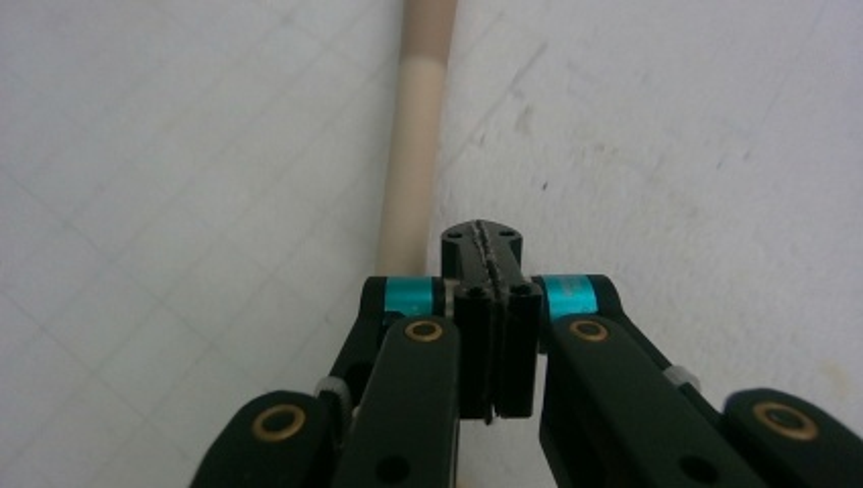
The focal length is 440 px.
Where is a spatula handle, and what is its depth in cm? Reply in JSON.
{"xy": [416, 133], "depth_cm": 14.0}
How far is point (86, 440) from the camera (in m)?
0.112
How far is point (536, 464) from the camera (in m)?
0.114
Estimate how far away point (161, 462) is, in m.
0.111
